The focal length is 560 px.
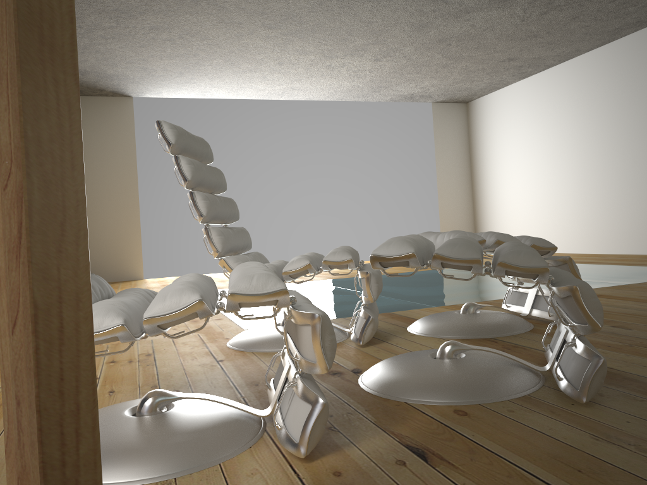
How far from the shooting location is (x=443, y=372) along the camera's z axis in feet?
5.11

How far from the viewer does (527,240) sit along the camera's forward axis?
2.34 meters

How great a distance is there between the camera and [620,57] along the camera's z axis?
635 cm

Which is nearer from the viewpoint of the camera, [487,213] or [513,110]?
[513,110]

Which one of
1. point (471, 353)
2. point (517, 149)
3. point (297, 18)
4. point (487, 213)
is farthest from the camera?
point (487, 213)

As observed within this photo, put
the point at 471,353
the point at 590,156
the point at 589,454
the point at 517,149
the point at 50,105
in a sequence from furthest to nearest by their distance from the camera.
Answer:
the point at 517,149 → the point at 590,156 → the point at 471,353 → the point at 589,454 → the point at 50,105

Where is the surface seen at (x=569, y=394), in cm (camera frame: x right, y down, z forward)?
(61, 42, 138)

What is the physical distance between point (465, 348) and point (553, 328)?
2.92 ft

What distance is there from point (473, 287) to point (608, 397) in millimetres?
2700

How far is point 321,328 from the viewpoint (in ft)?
3.73

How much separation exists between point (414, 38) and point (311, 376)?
519 cm

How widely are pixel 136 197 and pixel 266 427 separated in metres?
6.62

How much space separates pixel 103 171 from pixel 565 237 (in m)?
6.11

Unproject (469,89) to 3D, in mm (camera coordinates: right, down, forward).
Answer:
(2151, -2015, 8272)

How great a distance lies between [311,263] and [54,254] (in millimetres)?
1632

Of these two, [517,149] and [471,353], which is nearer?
[471,353]

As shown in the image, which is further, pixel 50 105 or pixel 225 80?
pixel 225 80

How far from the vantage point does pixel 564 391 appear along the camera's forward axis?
140 cm

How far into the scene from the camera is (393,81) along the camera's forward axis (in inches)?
297

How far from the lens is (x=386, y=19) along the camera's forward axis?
5.32 meters

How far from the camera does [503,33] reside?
5.91m

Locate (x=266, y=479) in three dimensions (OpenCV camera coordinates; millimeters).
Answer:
(-109, 484, 1070)

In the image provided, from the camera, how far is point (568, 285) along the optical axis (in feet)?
4.47
